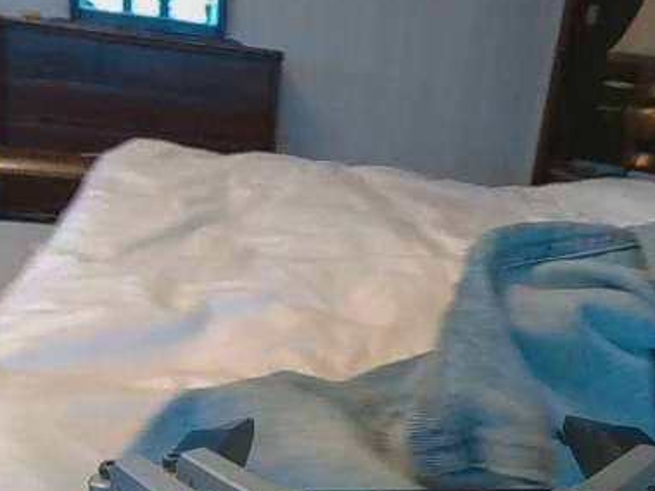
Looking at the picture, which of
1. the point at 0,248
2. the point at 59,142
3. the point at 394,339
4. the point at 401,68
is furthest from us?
the point at 401,68

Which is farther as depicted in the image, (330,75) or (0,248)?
(330,75)

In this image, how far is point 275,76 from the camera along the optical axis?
3.010 metres

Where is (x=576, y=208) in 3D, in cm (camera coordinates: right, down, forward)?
(57.0, -8.5, 152.9)

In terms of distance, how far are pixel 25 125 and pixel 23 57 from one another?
0.264 meters

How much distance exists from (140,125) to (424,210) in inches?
80.01

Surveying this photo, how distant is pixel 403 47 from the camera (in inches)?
139.98

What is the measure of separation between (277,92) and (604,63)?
5.677ft

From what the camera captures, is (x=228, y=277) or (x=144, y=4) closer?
(x=228, y=277)

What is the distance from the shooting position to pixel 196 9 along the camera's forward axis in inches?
129.43

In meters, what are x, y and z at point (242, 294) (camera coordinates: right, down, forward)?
(-0.078, 0.046, 0.632)

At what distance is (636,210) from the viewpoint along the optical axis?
1.402 metres

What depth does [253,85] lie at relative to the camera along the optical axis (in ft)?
9.843

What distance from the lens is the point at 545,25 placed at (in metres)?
3.670

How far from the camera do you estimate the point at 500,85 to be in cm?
371.0

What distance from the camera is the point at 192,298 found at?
1.990 feet

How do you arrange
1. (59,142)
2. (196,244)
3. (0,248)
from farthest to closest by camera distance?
(59,142)
(0,248)
(196,244)

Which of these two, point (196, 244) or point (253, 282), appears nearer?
point (253, 282)

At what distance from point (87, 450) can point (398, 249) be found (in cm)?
55.5

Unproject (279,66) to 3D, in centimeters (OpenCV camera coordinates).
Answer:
(-20.7, -77.2, 300.0)

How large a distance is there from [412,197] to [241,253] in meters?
0.587

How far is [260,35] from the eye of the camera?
11.162ft

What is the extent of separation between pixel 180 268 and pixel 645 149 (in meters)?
2.336
